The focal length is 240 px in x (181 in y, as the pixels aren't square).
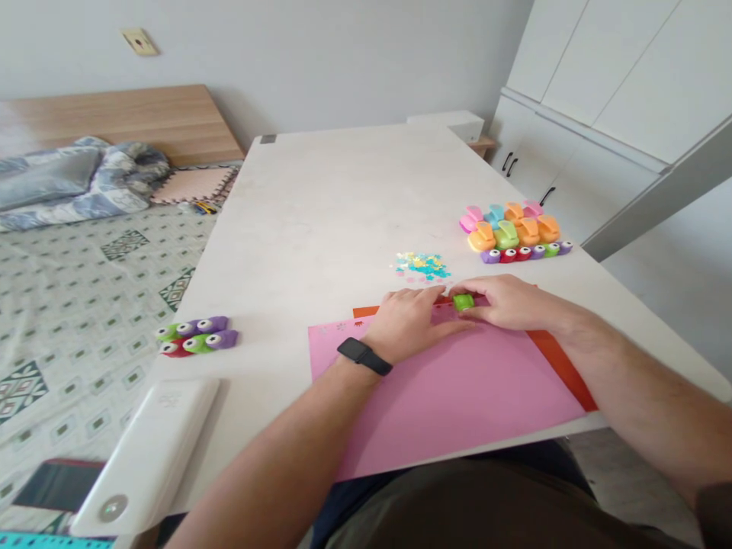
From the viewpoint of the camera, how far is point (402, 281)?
1.308 ft

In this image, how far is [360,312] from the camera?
0.368m

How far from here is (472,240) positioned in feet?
1.401

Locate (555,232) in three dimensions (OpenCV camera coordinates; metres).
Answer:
(0.343, -0.102, 0.391)

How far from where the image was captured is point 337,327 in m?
0.355

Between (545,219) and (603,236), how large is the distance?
1.440 metres

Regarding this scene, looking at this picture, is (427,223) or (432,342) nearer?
(432,342)

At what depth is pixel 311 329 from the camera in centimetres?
35.8

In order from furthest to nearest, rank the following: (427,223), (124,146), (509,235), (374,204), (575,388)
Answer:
(124,146), (374,204), (427,223), (509,235), (575,388)

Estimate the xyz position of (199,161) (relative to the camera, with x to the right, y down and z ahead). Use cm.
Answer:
(-92.7, -84.5, 143.6)

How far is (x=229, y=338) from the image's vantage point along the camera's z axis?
35.6cm

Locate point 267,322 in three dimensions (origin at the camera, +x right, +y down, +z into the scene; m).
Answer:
(-0.145, 0.095, 0.379)

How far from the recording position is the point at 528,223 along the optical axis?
397 millimetres

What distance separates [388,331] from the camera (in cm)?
26.7

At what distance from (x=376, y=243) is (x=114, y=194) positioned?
135.9 centimetres

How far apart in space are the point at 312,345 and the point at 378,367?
127 millimetres

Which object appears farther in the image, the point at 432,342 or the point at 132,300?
the point at 132,300

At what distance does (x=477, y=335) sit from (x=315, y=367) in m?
0.227

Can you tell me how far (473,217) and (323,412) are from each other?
0.451 m

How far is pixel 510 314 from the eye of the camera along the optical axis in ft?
0.813

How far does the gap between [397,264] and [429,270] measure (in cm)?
6.0

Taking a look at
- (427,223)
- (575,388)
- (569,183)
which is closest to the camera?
(575,388)
